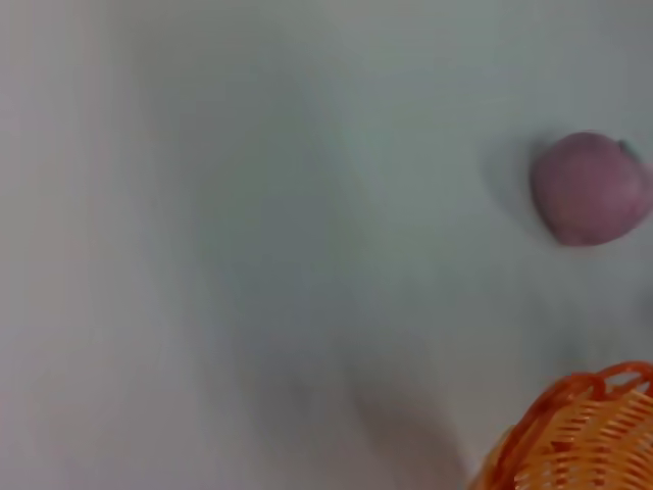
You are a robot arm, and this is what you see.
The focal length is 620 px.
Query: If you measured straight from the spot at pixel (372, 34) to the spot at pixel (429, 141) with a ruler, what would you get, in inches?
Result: 2.3 in
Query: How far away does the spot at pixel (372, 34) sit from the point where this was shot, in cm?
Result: 30.8 cm
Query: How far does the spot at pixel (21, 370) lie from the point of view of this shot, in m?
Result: 0.188 m
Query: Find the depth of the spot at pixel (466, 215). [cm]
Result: 30.7 cm
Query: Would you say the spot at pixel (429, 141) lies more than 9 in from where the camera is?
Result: Yes
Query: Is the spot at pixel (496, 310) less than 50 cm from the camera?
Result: Yes
